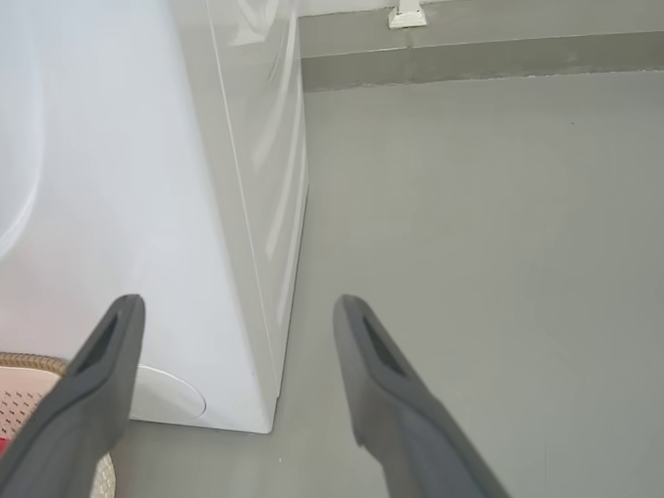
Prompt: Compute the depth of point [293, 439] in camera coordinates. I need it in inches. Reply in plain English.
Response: Looking through the camera, point [293, 439] is about 18.4 in away.

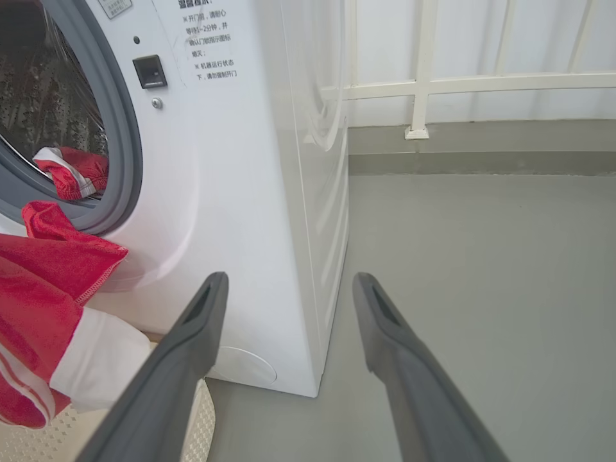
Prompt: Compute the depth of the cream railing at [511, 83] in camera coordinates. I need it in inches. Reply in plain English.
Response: Looking through the camera, the cream railing at [511, 83] is about 38.0 in away.

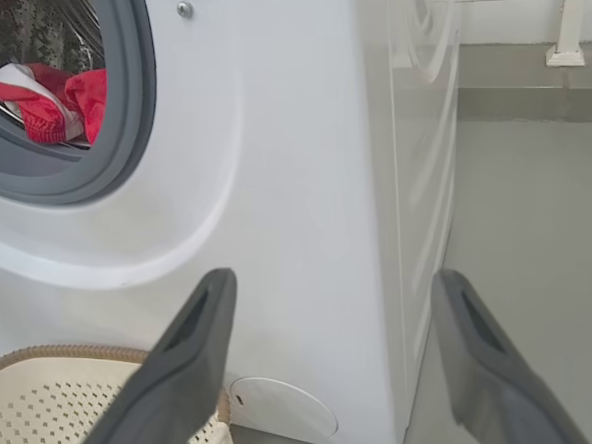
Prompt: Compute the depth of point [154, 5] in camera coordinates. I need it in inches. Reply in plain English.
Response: Looking through the camera, point [154, 5] is about 10.7 in away.

